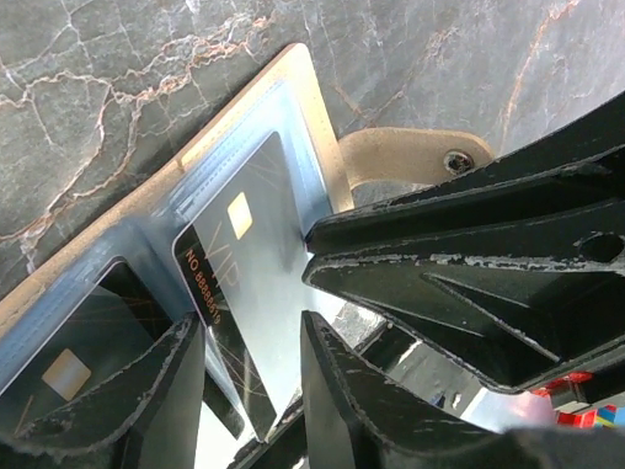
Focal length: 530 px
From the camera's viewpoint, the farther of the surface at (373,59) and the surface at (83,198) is the surface at (373,59).
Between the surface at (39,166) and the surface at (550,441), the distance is 106 millimeters.
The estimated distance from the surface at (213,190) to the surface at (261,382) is 74 millimeters.
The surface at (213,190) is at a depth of 145 millimeters.
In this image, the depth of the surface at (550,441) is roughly 34 millimeters.
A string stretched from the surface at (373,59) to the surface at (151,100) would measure 98 millimeters.
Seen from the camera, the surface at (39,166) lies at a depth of 107 millimeters.
